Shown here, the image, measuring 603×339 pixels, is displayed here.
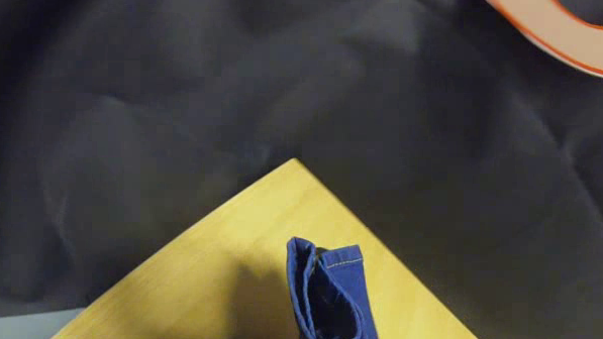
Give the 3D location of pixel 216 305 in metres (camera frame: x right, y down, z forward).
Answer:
(-0.097, 0.163, 0.315)

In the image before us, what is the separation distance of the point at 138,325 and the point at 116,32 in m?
0.461

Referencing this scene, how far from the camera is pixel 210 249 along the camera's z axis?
37.1 cm

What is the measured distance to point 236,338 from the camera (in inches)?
11.64

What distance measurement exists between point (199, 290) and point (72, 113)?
422 millimetres

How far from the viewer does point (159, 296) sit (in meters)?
0.285

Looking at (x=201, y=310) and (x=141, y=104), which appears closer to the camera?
(x=201, y=310)

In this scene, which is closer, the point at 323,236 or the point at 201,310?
the point at 201,310

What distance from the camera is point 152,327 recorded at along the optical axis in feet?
0.835

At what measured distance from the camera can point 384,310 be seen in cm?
46.0

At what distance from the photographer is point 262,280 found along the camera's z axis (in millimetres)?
377

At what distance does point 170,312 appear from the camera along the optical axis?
27.9 cm

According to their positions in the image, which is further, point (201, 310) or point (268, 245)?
point (268, 245)

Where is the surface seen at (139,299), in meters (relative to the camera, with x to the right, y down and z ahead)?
(-0.167, 0.137, 0.271)

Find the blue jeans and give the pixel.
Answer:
(329, 301)

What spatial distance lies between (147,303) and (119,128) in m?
0.375

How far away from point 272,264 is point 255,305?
7.4 cm

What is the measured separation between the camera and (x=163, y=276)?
0.306 metres
